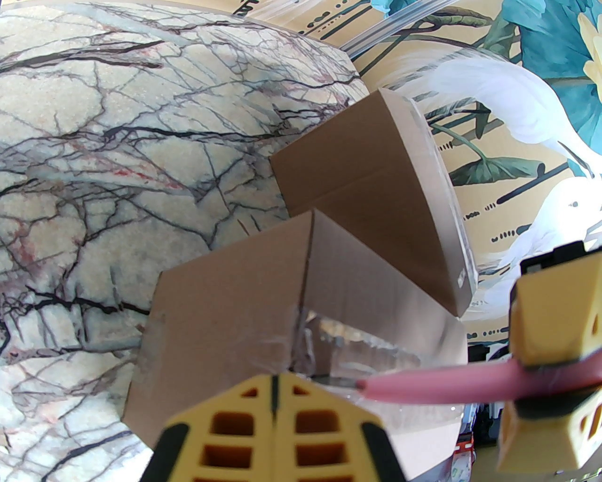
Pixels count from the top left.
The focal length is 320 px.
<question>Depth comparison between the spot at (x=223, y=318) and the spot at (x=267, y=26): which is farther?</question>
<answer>spot at (x=267, y=26)</answer>
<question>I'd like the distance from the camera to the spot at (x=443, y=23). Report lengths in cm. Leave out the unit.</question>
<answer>56.4</answer>
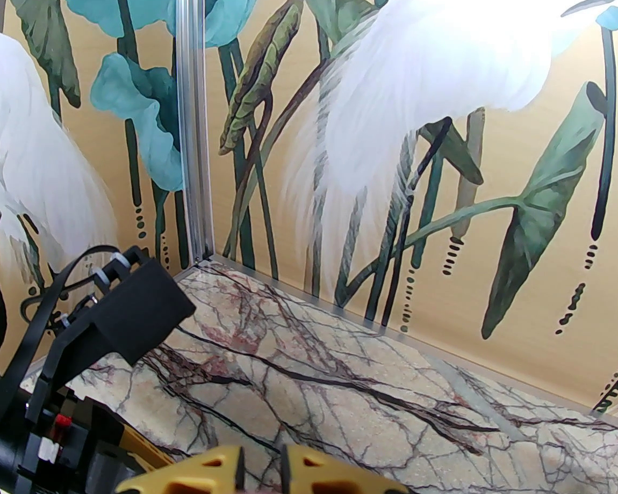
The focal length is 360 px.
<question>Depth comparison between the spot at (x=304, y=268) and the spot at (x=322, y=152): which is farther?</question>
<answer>spot at (x=304, y=268)</answer>
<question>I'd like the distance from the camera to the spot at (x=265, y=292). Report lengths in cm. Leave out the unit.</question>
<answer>56.3</answer>
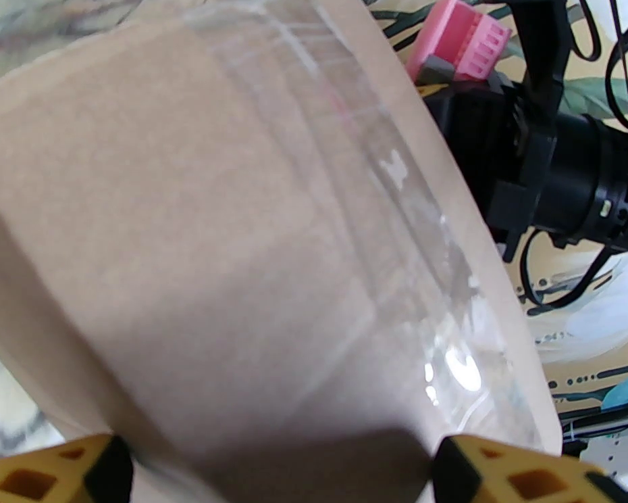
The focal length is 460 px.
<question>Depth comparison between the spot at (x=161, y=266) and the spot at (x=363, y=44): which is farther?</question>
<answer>spot at (x=363, y=44)</answer>
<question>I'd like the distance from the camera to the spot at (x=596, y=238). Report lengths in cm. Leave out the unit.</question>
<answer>17.7</answer>
